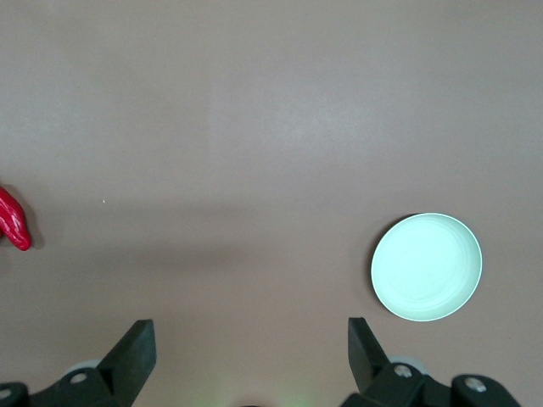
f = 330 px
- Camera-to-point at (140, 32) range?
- 58.9 centimetres
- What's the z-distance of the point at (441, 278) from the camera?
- 66.8 centimetres
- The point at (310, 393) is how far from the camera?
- 70.9 centimetres
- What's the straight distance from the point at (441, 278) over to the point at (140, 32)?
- 75.0 centimetres
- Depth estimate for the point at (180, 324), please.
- 67.8 centimetres
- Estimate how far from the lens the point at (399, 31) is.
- 59.7 centimetres
